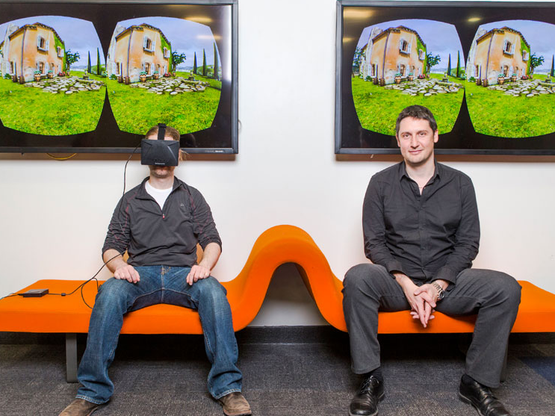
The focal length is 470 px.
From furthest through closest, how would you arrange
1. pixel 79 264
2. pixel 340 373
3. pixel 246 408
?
pixel 79 264 > pixel 340 373 > pixel 246 408

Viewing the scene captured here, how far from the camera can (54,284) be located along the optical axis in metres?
2.51

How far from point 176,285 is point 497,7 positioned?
2198mm

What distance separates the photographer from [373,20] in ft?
8.14

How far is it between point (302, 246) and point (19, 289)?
5.65 feet

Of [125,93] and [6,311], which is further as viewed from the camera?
[125,93]

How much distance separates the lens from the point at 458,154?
254 cm

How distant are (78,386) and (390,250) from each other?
1552 millimetres

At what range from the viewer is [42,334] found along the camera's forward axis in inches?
104

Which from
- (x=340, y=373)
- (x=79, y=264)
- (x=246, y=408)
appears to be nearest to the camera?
(x=246, y=408)

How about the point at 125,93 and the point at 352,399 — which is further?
the point at 125,93

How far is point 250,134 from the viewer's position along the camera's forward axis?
2585 mm

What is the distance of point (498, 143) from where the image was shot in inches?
100

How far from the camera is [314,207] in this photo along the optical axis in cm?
262

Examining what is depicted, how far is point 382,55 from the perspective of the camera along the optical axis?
2.49 meters

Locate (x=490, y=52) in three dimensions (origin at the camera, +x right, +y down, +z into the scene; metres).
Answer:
(1.14, -0.83, 2.50)

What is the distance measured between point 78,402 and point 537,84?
2708mm

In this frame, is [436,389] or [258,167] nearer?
[436,389]

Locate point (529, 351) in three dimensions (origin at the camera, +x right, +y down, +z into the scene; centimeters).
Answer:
(138, 78, 254)

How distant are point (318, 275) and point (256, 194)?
0.73 m

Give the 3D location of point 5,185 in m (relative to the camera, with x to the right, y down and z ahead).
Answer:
(-1.51, -0.12, 2.61)

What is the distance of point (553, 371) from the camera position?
227 cm

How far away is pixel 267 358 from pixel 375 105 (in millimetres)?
1457
